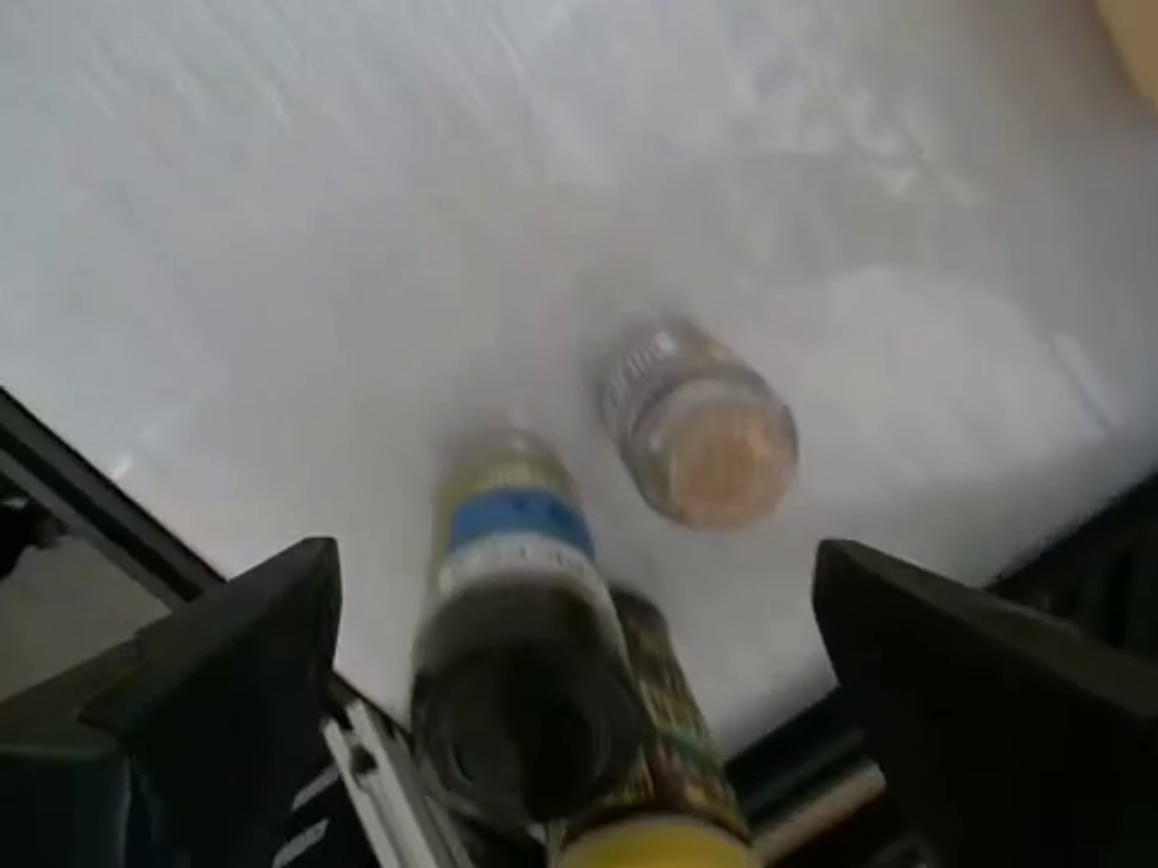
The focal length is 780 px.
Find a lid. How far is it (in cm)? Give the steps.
Pixel: (529, 712)
Edges: (419, 742), (646, 728)
Span in pixels = √((646 - 419)² + (742 - 728)²) = 227 px
Real span ≈ 4.2 cm
Depth = focal length × real span / span in pixels = 780 × 4.2 / 227 = 14.4 cm
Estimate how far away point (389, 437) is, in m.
0.231
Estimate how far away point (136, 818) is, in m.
0.061
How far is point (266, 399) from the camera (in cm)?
22.5
